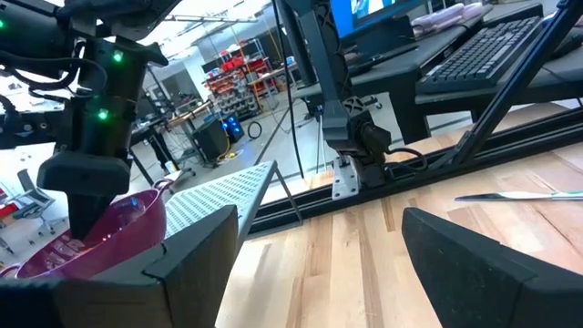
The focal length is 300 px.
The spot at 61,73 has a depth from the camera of 278 mm.
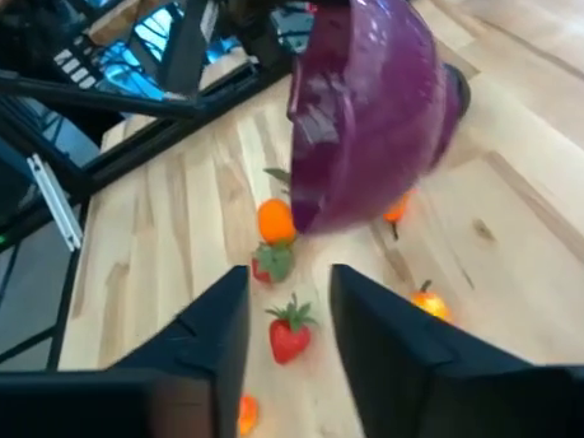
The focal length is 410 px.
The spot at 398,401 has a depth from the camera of 70 mm.
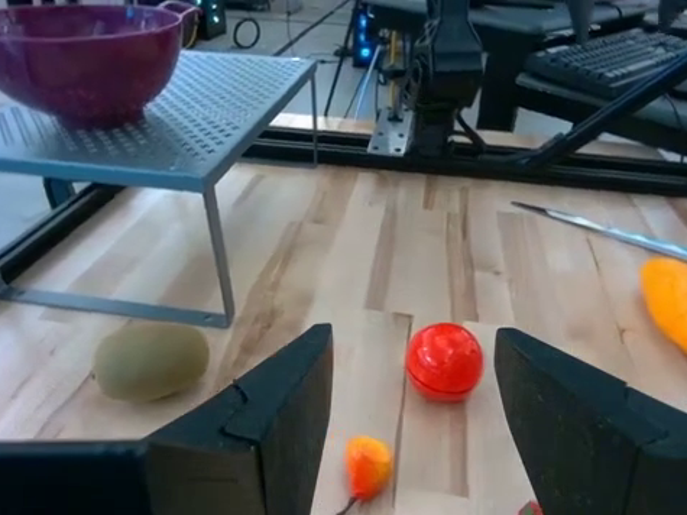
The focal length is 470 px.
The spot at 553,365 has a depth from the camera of 81 mm.
